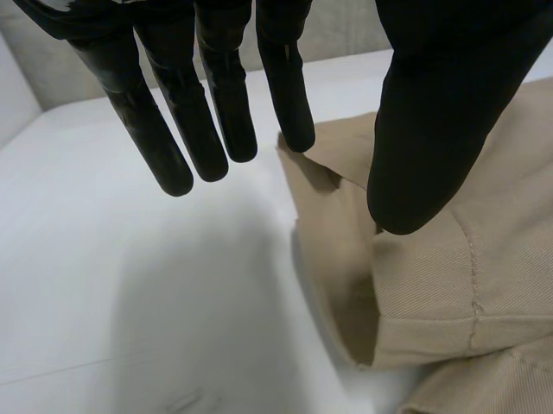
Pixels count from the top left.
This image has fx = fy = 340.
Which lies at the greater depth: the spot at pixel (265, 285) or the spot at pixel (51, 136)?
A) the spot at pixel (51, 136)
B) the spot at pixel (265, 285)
A
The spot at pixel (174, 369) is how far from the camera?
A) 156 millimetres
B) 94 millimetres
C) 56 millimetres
A
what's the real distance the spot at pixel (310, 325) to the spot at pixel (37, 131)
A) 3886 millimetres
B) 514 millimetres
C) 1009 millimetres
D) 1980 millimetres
B
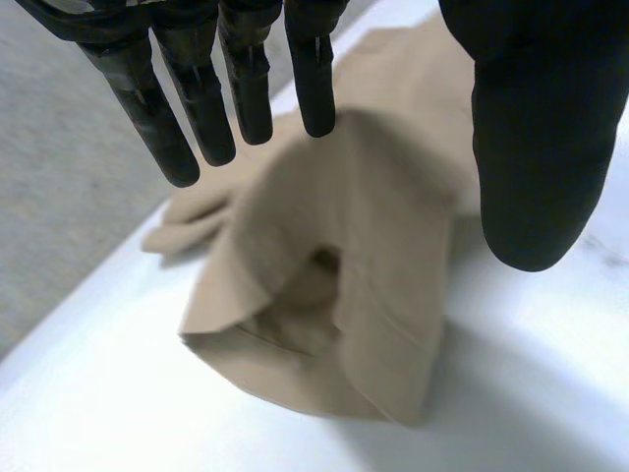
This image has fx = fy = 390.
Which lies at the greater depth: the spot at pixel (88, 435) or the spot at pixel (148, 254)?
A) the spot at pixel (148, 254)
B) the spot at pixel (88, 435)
A
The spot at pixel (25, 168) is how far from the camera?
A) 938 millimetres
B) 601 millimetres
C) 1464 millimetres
B
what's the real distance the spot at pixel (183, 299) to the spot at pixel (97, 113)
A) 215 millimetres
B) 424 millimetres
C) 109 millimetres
B
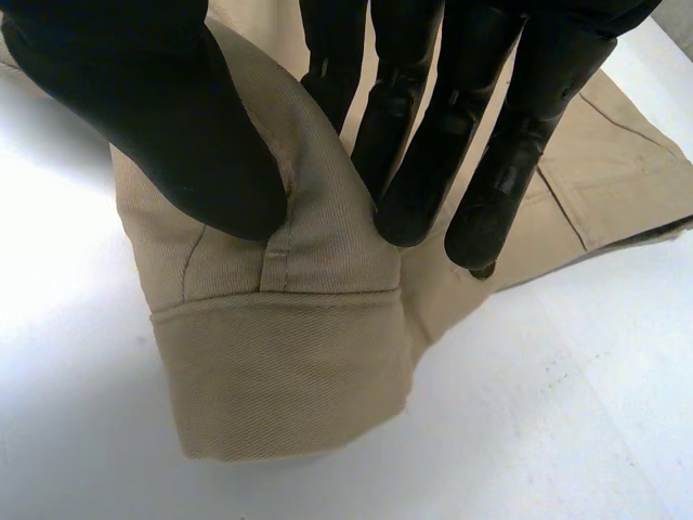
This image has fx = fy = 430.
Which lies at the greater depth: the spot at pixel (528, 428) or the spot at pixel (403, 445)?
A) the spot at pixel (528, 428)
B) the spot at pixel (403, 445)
A
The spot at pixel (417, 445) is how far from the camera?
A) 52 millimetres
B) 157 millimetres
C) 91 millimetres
B
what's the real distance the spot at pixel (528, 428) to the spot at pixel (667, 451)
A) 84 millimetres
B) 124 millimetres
A
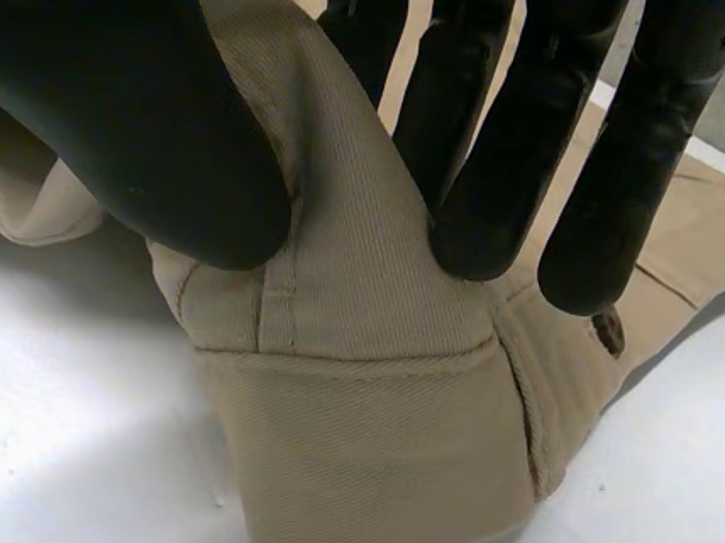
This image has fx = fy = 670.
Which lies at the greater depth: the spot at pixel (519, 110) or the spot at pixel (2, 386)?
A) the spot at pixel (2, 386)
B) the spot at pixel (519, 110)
A
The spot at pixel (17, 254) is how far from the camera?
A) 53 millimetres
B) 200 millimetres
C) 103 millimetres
B
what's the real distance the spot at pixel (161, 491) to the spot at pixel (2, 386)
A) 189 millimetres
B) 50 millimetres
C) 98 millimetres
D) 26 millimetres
B
